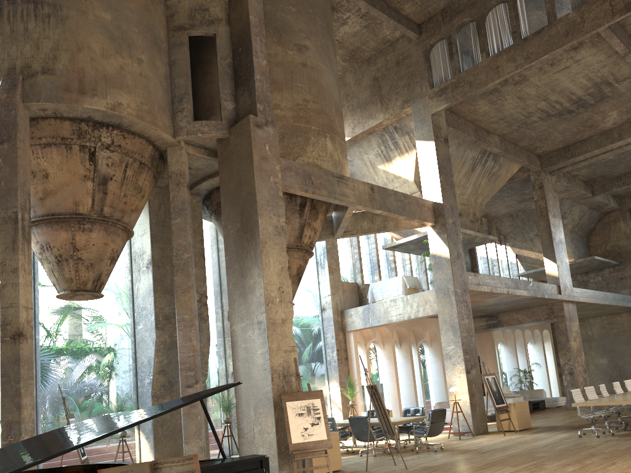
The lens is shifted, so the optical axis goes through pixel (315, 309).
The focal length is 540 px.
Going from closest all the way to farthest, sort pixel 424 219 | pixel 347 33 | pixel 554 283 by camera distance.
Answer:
pixel 424 219 → pixel 347 33 → pixel 554 283

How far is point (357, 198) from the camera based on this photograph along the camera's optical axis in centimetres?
1267

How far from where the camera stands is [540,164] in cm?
2018

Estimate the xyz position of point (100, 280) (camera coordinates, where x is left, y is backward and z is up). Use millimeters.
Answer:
(3952, -9966, 537)

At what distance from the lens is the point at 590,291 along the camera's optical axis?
21647mm

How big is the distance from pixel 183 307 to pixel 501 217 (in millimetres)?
20042

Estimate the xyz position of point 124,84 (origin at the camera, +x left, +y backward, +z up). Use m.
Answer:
(3.21, -9.08, 3.77)

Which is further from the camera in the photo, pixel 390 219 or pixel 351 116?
pixel 351 116

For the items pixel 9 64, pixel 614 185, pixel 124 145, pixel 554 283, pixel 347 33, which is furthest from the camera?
pixel 614 185

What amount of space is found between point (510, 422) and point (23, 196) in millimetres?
12045

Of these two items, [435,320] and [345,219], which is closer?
[345,219]

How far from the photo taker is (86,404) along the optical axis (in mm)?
42740

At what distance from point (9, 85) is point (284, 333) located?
228 inches

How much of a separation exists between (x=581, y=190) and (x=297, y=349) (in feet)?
127

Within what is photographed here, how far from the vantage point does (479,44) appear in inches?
553

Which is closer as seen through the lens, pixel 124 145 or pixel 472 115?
pixel 124 145

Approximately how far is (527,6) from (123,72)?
599 inches

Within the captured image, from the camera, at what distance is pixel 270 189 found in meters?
9.64

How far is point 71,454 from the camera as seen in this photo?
37.5 meters

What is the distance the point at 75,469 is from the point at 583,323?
95.1 feet

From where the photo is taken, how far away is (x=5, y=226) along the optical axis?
798 centimetres

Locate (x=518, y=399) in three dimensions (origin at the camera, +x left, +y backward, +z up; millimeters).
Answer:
(-16706, -44557, -7385)

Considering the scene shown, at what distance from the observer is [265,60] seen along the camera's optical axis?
10106 mm
